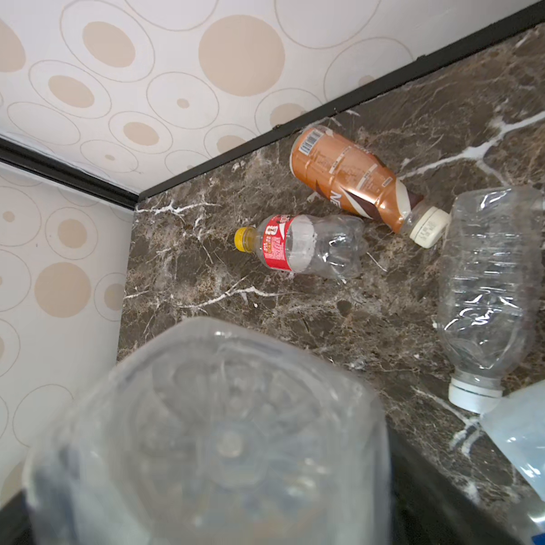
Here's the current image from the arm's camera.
If the right half of the photo were blacked out, could you still see the bottle @ (492,250)?
no
Facing the camera, which way do I nudge the yellow cap @ (244,230) so it gets nearer the bottle @ (492,250), my left or right?
left
